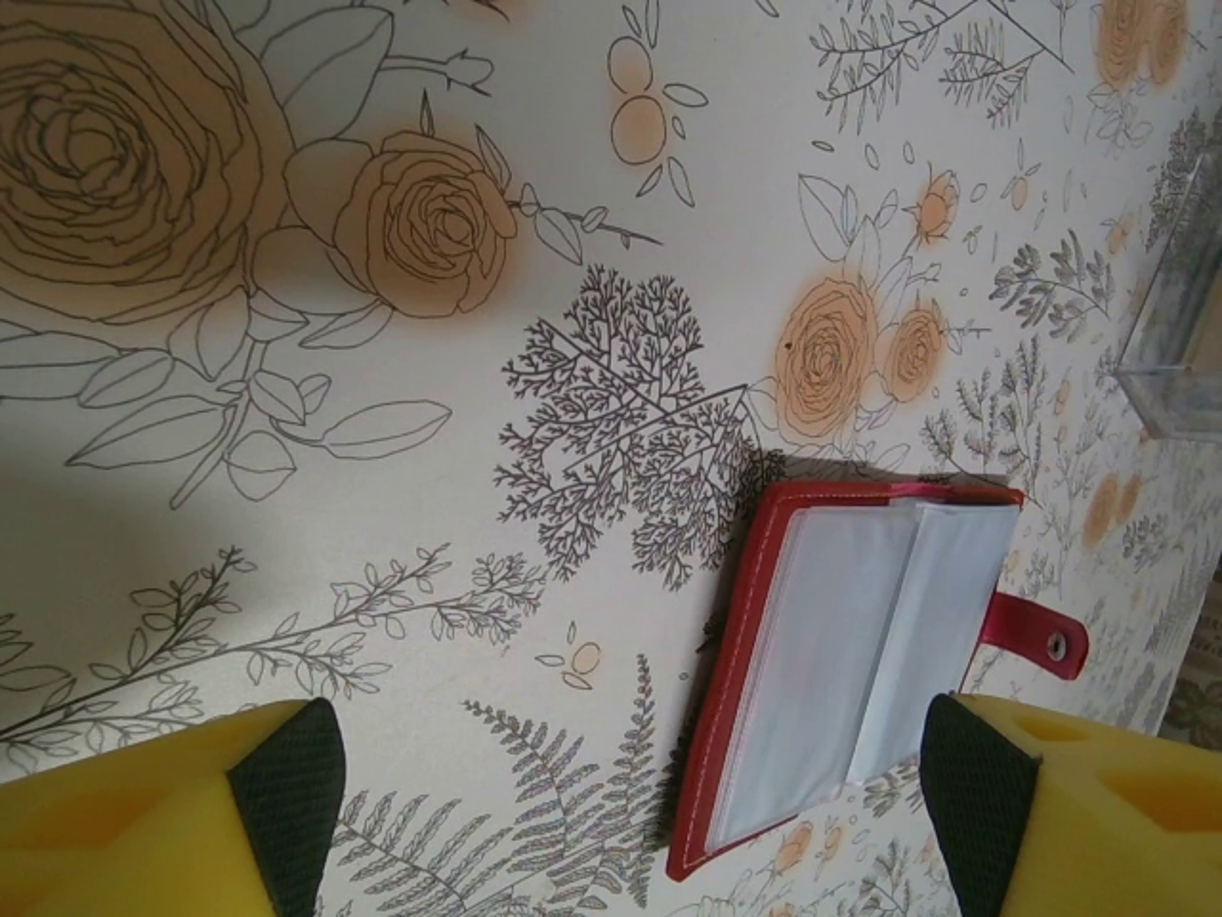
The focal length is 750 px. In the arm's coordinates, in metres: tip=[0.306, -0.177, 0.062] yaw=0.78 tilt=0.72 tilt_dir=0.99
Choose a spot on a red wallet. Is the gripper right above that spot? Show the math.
Red wallet: pixel (867, 600)
Going straight down, the gripper lands at: (447, 596)
Gap right in the picture ≈ 0.120 m
Gap up in the picture ≈ -0.041 m
Picture right, in the arm's axes = (cos(yaw), sin(yaw)) = (cos(0.78), sin(0.78)) = (0.711, 0.703)
Picture up, in the arm's axes = (-sin(yaw), cos(yaw)) = (-0.703, 0.711)
Move = gap right * picture right + gap up * picture up = 0.120 * (0.711, 0.703) + (-0.041) * (-0.703, 0.711) = (0.114, 0.055) m
Target = tip + move = (0.306, -0.177) + (0.114, 0.055) = (0.420, -0.122) m
Distance to move = sqrt(0.114^2 + 0.055^2) = 0.127 m
Lined up (within 0.02 m)? 0.127 >= 0.02, so no
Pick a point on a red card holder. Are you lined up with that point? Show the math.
Red card holder: pixel (1020, 625)
Going straight down, the gripper lands at: (447, 596)
Gap right in the picture ≈ 0.214 m
Gap up in the picture ≈ -0.082 m
Picture right, in the arm's axes = (cos(yaw), sin(yaw)) = (cos(0.78), sin(0.78)) = (0.711, 0.703)
Picture up, in the arm's axes = (-sin(yaw), cos(yaw)) = (-0.703, 0.711)
Move = gap right * picture right + gap up * picture up = 0.214 * (0.711, 0.703) + (-0.082) * (-0.703, 0.711) = (0.210, 0.092) m
Target = tip + move = (0.306, -0.177) + (0.210, 0.092) = (0.516, -0.085) m
Distance to move = sqrt(0.210^2 + 0.092^2) = 0.229 m
Lined up (within 0.02 m)? 0.229 >= 0.02, so no
